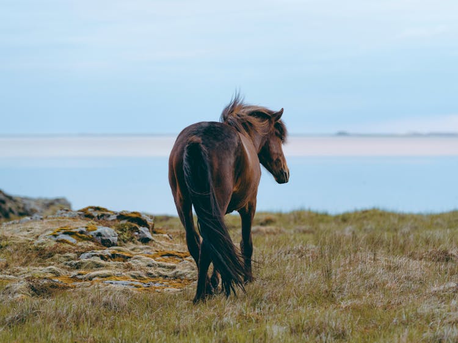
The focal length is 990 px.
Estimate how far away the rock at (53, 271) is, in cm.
1477.3
